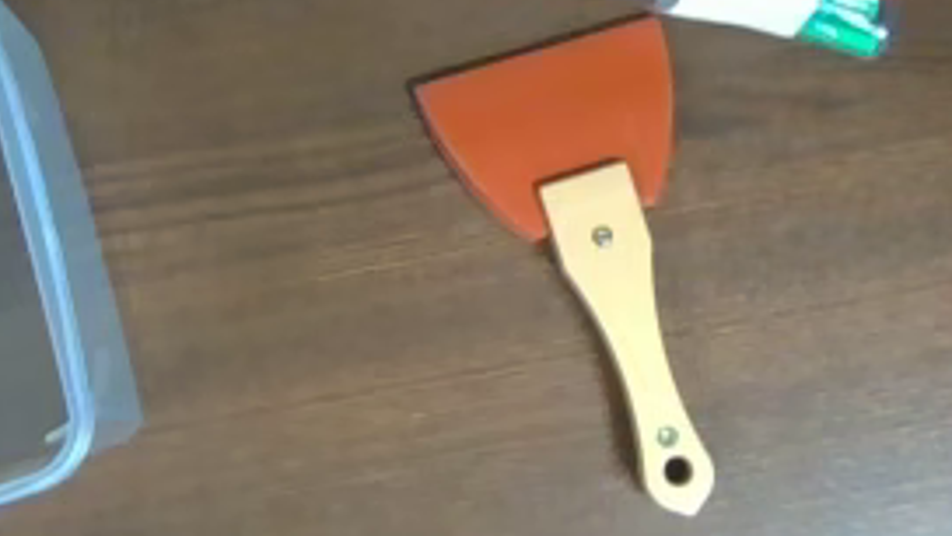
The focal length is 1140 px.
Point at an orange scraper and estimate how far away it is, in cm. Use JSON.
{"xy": [551, 117], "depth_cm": 43.4}
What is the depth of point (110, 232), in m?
0.434
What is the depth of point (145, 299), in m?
0.430
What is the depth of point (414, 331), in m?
0.430
